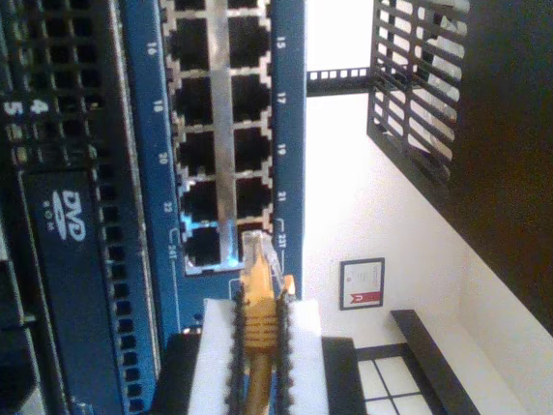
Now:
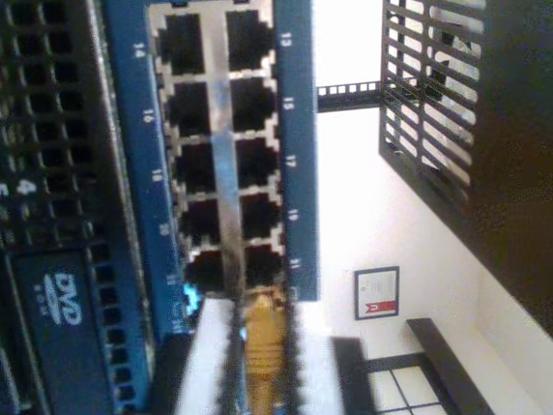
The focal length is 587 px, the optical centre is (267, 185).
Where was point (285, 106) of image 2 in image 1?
[278, 45]
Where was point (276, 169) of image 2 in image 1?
[268, 105]
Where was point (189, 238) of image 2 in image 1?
[186, 168]
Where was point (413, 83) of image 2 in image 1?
[402, 63]
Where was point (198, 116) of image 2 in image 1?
[198, 53]
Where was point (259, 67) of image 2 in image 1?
[255, 6]
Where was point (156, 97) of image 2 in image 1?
[159, 31]
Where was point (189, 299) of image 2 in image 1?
[185, 226]
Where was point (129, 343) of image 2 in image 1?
[127, 261]
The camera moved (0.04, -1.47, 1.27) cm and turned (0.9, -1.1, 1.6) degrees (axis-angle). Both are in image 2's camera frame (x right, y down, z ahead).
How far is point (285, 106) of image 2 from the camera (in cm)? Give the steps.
In image 1: (278, 45)
Lens distortion: small
With the camera's turn undone = (278, 45) rotated by (-0.9, 1.1, -1.6) degrees = (285, 54)
Disparity in y = 54 - 106 = -52 px
Pixels from centre = 54 - 185 = -131 px
Depth = (focal length * move down - pixels from centre * move ahead) / disparity = (587 * (-1.47) - (-131) * 1.27) / (-52) = (-862.89 - (-166.37)) / (-52) = -696.52 / (-52) = 13.4 cm
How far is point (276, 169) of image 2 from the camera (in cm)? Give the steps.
In image 1: (268, 105)
Lens distortion: small
With the camera's turn undone = (268, 105) rotated by (-0.9, 1.1, -1.6) degrees = (277, 114)
Disparity in y = 114 - 169 = -55 px
Pixels from centre = 114 - 185 = -71 px
Depth = (focal length * move down - pixels from centre * move ahead) / disparity = (587 * (-1.47) - (-71) * 1.27) / (-55) = (-862.89 - (-90.17)) / (-55) = -772.72 / (-55) = 14.0 cm
